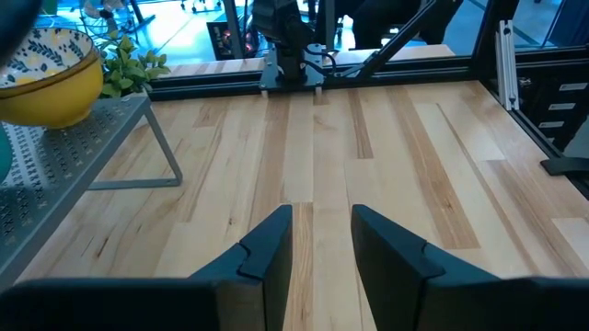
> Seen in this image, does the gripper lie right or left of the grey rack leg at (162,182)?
Right.
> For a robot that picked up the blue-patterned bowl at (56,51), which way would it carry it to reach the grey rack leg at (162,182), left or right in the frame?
Right.
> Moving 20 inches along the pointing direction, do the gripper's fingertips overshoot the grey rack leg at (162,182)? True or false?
True.
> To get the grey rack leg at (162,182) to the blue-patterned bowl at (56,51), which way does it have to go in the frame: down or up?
Up.
